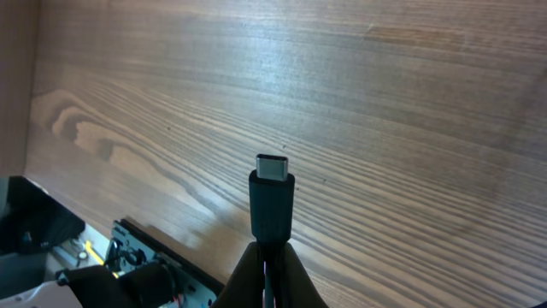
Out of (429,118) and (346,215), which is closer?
(429,118)

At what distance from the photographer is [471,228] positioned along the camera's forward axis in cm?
25.1

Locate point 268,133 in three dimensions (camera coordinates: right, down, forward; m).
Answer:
(-0.002, -0.024, 0.348)

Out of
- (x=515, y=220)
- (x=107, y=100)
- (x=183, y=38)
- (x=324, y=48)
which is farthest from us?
(x=107, y=100)

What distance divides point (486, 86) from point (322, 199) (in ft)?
0.62

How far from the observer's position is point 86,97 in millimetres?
539

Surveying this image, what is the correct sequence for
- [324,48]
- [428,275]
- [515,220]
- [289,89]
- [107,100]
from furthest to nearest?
[107,100] → [289,89] → [324,48] → [428,275] → [515,220]

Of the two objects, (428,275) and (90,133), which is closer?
(428,275)

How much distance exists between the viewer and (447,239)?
26.0 centimetres

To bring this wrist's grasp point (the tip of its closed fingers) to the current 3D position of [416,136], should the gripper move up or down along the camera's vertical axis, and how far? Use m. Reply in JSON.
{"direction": "up", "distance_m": 0.051}

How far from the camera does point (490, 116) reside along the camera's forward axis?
0.24m

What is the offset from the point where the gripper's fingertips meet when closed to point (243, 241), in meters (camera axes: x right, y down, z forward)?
(-0.037, 0.083, 0.275)

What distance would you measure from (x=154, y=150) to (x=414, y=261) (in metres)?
0.39

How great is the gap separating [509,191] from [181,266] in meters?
0.39

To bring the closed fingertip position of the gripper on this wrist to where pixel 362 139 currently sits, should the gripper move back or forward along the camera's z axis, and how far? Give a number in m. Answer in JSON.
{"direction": "forward", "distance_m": 0.200}

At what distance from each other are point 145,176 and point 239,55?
10.04 inches

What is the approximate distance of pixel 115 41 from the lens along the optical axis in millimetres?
492

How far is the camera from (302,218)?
329mm

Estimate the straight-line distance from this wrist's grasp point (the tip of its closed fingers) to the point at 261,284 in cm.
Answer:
2.8

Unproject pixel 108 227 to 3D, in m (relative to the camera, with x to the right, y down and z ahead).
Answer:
(-0.305, 0.138, 0.516)

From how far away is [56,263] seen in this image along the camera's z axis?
2185mm

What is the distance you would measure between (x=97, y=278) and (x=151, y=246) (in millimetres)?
115

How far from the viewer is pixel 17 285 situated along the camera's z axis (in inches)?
82.40

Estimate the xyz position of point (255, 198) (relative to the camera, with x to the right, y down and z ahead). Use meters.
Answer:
(-0.004, 0.014, 0.084)

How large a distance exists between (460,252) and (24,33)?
0.88 meters

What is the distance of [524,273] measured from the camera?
0.23m

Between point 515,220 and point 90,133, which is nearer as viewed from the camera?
point 515,220
